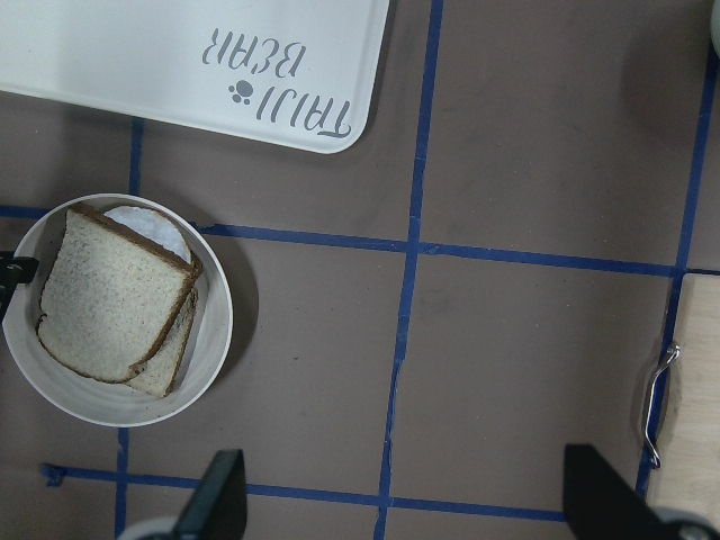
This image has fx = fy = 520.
Q: how far ahead along the gripper direction is the bread seen at [116, 289]
(in cm) Digits only.
A: 26.2
Q: Alignment to the bread seen at [116, 289], two components please: lateral and vertical. (in cm)
A: left 21.0 / up 1.3
